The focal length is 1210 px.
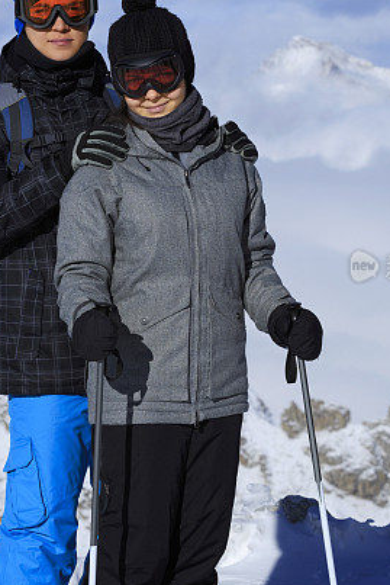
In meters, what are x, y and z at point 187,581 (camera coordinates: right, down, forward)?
(-0.03, 1.12, 4.69)

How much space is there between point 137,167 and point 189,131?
0.25 meters

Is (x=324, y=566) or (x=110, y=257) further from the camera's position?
(x=324, y=566)

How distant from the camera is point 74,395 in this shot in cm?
483

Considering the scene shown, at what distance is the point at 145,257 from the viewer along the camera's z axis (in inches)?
175

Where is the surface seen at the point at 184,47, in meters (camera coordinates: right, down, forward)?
(-0.04, -0.94, 4.59)

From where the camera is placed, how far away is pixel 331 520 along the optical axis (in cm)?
1112

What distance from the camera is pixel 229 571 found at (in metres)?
10.1

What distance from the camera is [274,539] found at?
10.8m

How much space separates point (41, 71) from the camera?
487cm

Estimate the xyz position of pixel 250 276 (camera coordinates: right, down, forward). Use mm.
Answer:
(221, -65, 4844)

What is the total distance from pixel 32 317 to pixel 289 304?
3.38 ft

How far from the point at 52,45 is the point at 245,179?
953mm

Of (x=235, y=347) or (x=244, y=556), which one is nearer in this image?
(x=235, y=347)

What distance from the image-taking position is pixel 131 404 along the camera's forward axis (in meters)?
4.48

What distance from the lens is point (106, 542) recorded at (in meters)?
4.57

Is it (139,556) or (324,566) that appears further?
(324,566)

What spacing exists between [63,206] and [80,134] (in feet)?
0.92

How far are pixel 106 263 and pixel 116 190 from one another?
0.88 feet

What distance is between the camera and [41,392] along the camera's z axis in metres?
4.81

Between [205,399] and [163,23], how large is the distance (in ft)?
4.68
